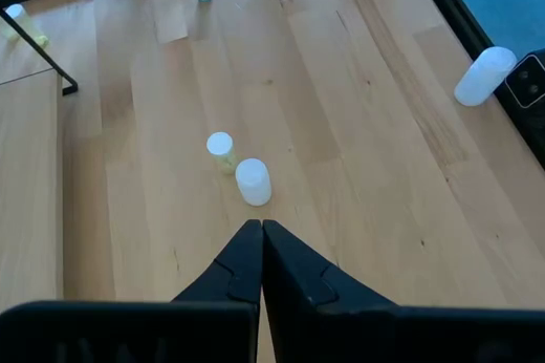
Width across the small white bottle at pixel [489, 69], please. -> ~3.3 cm.
